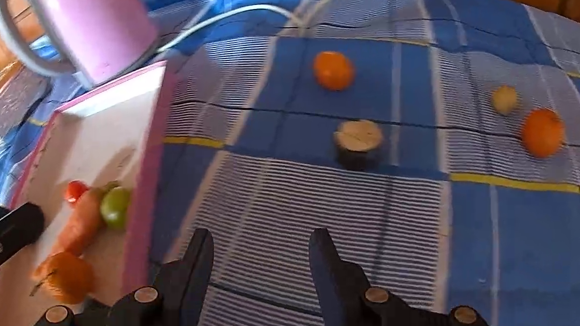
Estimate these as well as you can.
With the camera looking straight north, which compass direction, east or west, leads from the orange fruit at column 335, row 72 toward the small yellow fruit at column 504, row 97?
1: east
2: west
1: east
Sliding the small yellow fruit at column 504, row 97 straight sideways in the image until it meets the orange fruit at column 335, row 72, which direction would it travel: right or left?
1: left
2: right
1: left
